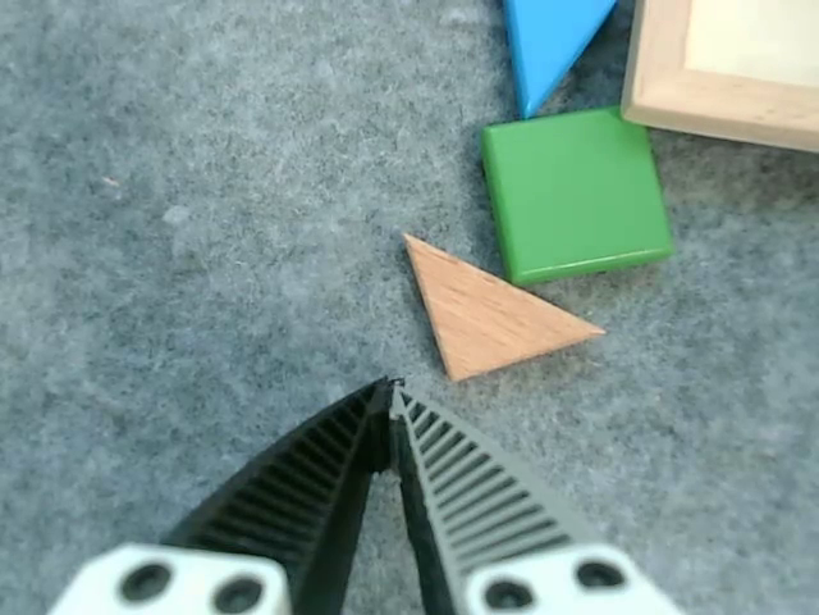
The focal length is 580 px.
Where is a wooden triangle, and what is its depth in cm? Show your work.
Location: (493, 314)
Endpoints: (456, 380), (505, 281)
Apparent size = √((505 - 456)² + (380 - 281)²) = 110 px
Actual size ≈ 2.4 cm
Depth = focal length × actual size / apparent size = 580 × 2.4 / 110 = 12.7 cm
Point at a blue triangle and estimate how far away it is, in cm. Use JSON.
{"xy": [550, 39], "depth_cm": 12.9}
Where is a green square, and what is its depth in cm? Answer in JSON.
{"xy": [576, 192], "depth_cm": 12.6}
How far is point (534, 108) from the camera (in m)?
0.130
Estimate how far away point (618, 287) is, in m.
0.133
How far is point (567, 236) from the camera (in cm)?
12.6
